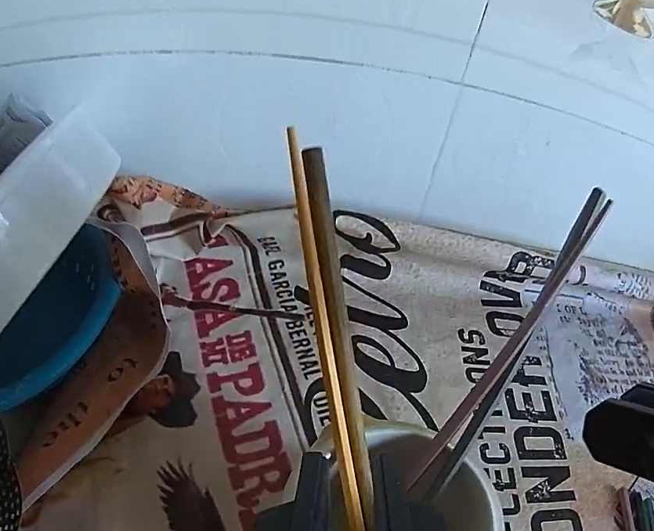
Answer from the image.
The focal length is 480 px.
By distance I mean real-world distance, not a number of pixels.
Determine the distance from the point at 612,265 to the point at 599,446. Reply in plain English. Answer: The distance is about 33.1 centimeters.
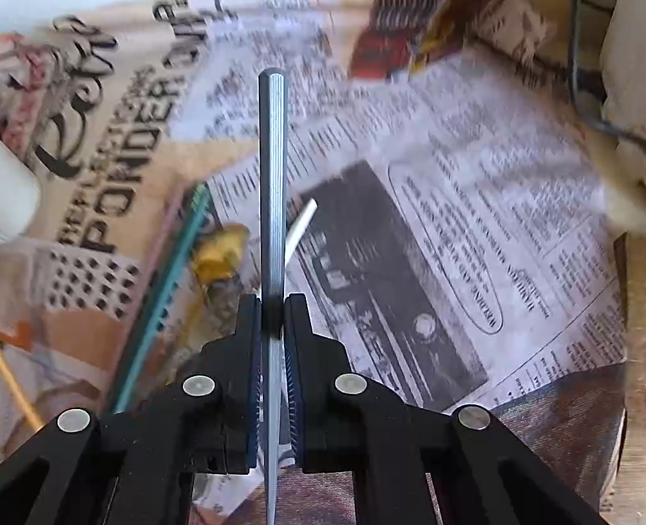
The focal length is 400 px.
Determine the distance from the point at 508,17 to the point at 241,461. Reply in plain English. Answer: The distance is about 35.8 centimeters.
